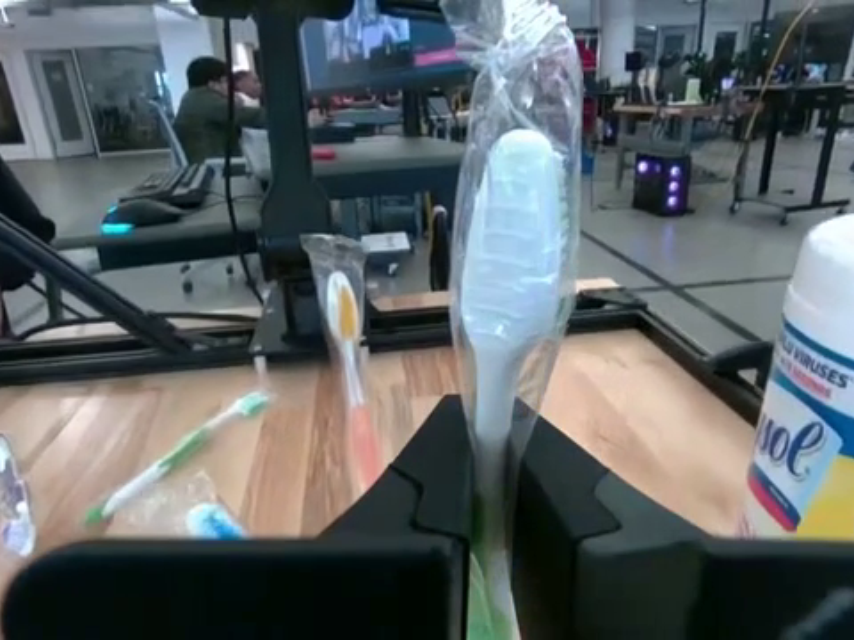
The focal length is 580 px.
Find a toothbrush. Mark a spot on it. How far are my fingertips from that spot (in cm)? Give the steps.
Where the fingertips would meet: at (483, 421), depth ≈ 10.9 cm
Toothbrush: at (251, 402), depth ≈ 52.5 cm
Forward = object depth − fingertip depth = 52.5 − 10.9 = 41.6 cm
Right of the fingertips ≈ -17.0 cm
Down from the fingertips ≈ 5.4 cm
Total distance = √(forward² + right² + down²) = √(41.6² + (-17.0)² + 5.4²) = 45.3 cm
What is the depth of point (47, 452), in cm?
47.6
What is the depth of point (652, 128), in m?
5.621
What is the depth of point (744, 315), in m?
2.963
